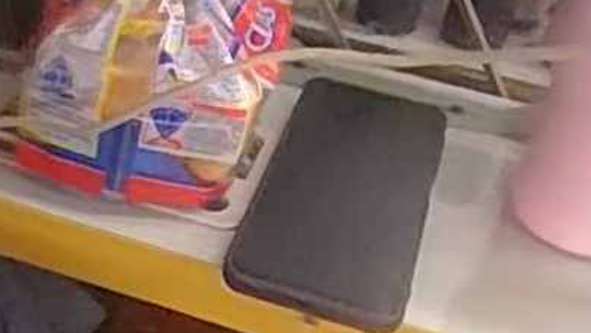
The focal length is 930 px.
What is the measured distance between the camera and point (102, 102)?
40.3cm

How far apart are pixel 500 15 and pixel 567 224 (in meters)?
0.188

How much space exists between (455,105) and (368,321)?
0.627 feet

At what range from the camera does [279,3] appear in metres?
0.471

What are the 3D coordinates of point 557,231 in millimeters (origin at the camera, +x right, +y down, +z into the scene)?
(123, 31, 454)

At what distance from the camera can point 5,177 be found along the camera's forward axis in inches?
17.11

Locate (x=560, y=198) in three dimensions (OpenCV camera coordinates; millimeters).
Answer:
(121, 15, 442)

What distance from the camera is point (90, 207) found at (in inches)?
16.79

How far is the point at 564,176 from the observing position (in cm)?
43.4

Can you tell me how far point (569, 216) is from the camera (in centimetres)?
44.6

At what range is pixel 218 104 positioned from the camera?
399mm

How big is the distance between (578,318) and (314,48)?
0.748 feet

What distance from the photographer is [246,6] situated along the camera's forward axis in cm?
43.0

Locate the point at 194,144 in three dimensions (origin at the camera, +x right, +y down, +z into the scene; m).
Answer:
(-0.045, -0.010, 0.412)

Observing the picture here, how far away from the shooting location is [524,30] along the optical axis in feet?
1.965
